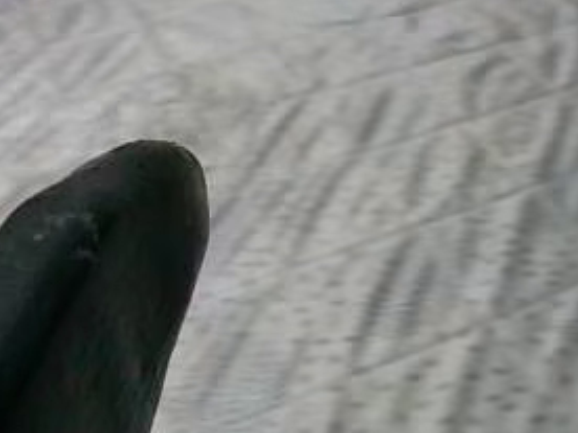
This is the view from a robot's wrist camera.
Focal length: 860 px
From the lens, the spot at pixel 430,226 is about 601 millimeters away.
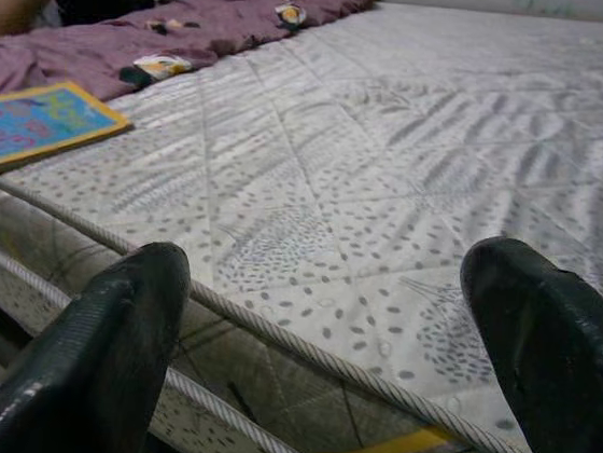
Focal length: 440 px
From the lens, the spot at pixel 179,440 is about 372 millimeters away.
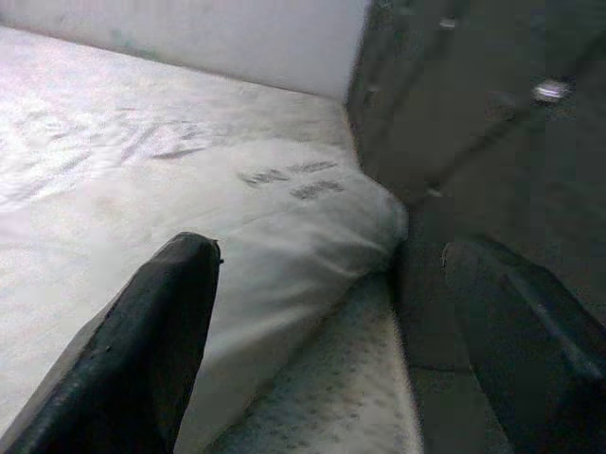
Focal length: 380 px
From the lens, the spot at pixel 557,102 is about 297 millimeters away.
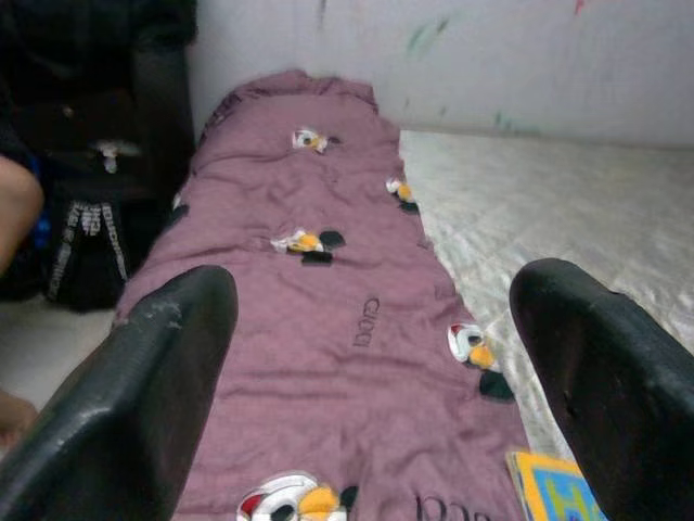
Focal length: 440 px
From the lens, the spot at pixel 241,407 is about 475 millimeters away.
